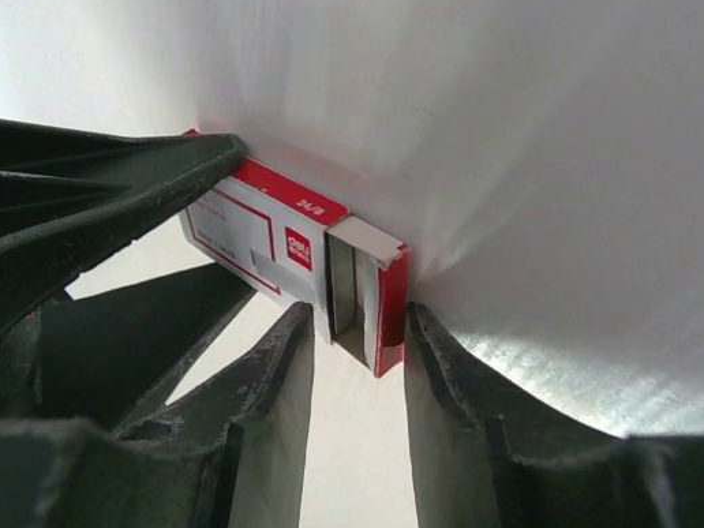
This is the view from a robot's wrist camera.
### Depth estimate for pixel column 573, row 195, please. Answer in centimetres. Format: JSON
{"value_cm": 10.0}

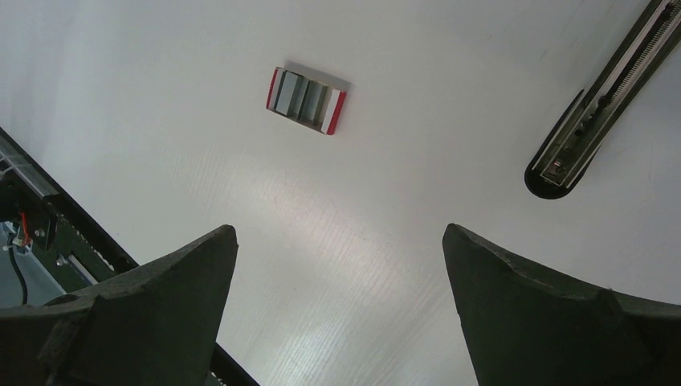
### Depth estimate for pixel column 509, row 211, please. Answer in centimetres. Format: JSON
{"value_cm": 24.2}

